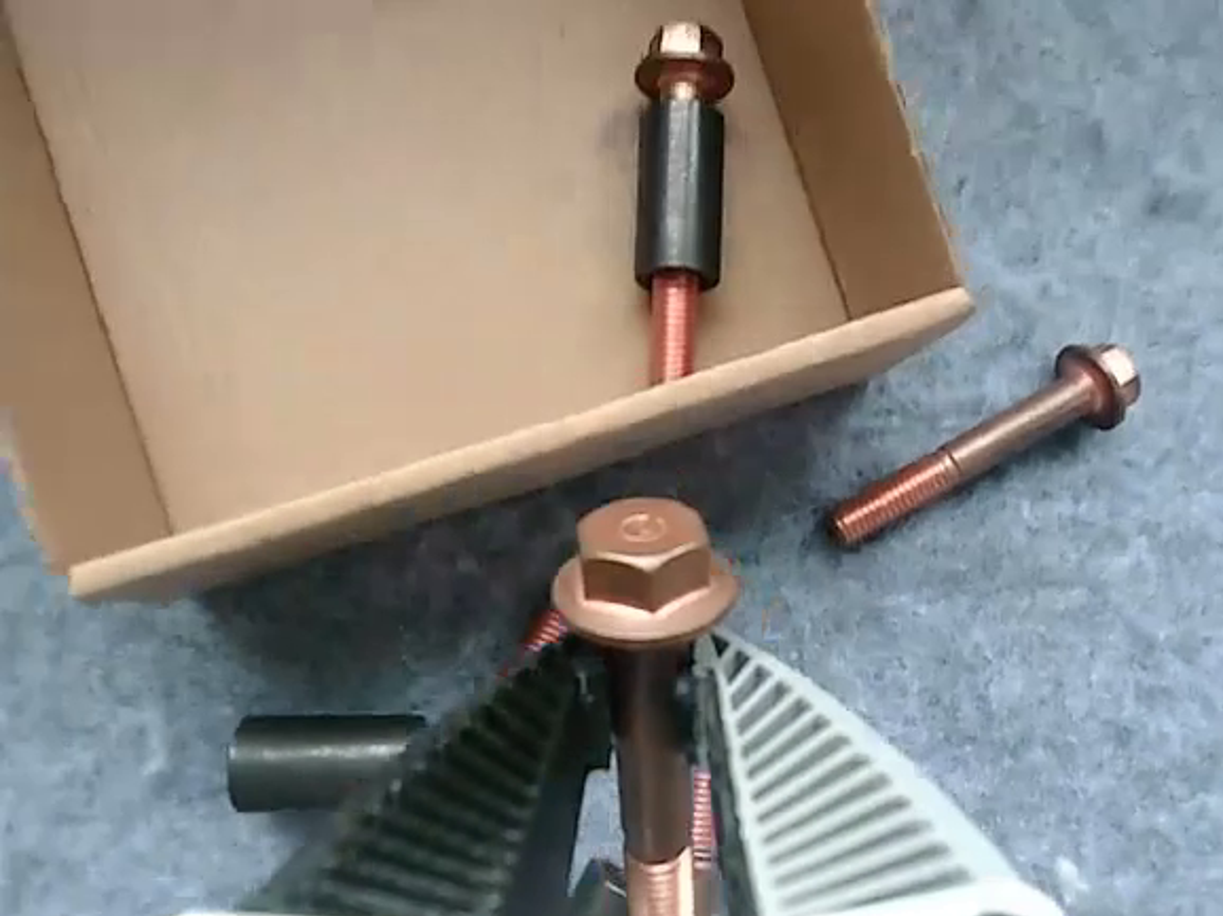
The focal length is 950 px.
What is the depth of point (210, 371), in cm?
19.3
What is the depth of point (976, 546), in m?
0.215
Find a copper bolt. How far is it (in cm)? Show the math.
Pixel: (1097, 386)
Opposite edges: (861, 491), (1135, 366)
Size in the image = √((1135 − 861)² + (491 − 366)²) = 301 px
Real size ≈ 6.4 cm
Distance = focal length × real size ÷ size in the image = 950 × 6.4 ÷ 301 = 20.2 cm
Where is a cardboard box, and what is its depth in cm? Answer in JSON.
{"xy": [322, 305], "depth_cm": 19.7}
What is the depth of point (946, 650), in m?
0.212
